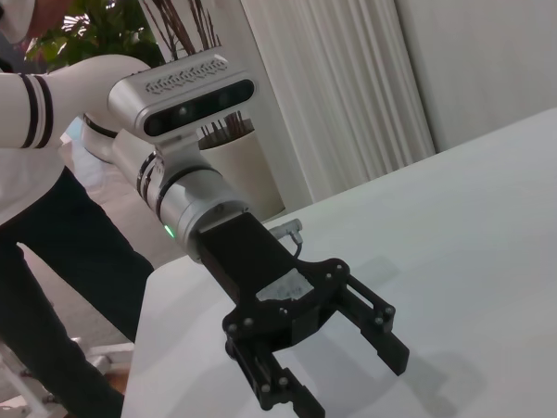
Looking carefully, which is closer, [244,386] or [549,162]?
[244,386]

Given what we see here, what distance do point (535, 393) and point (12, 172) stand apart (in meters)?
1.05

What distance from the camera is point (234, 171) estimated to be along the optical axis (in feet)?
7.64

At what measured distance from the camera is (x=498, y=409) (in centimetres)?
32.9

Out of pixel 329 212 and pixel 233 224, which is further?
pixel 329 212

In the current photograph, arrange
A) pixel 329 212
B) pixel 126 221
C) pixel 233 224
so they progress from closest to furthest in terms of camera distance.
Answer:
pixel 233 224 → pixel 329 212 → pixel 126 221

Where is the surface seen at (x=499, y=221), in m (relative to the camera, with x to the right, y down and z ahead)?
(0.205, 0.011, 0.521)

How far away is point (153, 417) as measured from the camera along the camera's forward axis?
44.9 centimetres

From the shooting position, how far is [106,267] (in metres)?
1.23

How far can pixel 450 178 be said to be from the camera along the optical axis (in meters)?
0.65

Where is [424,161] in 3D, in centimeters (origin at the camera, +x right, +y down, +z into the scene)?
(19.0, -6.1, 72.7)

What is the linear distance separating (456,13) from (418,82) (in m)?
0.42

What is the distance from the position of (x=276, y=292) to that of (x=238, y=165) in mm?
1986

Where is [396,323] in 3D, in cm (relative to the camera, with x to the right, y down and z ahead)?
(9.2, 9.0, 43.9)

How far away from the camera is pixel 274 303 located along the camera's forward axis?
342mm

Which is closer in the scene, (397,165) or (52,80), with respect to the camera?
(52,80)

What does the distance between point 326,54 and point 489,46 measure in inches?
22.64

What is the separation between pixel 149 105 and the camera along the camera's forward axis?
1.274 ft

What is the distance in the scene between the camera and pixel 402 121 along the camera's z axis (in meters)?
1.56

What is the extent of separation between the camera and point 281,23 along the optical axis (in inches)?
59.83

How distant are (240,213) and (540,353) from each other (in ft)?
0.74

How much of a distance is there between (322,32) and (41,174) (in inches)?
30.89

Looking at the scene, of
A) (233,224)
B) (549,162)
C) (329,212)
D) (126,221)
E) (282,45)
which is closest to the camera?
(233,224)
